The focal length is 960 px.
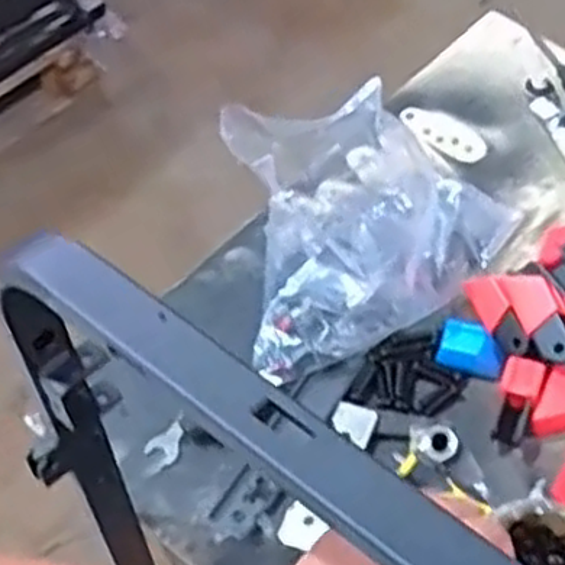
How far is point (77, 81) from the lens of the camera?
226.9 cm

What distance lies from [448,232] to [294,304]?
0.511 ft

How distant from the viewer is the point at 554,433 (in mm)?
714

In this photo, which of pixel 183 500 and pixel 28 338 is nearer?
pixel 28 338

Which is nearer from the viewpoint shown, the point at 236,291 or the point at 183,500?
the point at 183,500

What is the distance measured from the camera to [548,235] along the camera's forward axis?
825 mm

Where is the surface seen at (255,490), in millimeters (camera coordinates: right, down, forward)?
(-21, 157, 716)

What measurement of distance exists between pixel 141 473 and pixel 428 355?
0.808ft

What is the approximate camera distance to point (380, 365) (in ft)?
2.51

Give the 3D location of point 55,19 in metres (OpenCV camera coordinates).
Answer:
(-0.462, -0.535, 2.156)

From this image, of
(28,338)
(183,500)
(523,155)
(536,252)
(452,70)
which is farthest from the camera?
(452,70)

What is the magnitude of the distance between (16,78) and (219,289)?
145.5 cm

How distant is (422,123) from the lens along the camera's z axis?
94.8cm

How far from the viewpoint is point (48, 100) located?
2.25 meters

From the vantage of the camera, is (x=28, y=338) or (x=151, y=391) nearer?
(x=28, y=338)

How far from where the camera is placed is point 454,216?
0.84 meters

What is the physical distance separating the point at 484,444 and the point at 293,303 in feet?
0.62

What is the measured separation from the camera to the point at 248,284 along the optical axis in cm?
85.9

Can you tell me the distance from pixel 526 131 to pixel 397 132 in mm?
157

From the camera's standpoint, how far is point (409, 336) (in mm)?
781

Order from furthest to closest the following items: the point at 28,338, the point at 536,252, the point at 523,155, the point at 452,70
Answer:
the point at 452,70
the point at 523,155
the point at 536,252
the point at 28,338

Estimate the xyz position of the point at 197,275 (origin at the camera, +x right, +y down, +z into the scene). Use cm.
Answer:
(-7.2, -0.4, 85.8)

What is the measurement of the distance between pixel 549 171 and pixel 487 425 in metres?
0.29
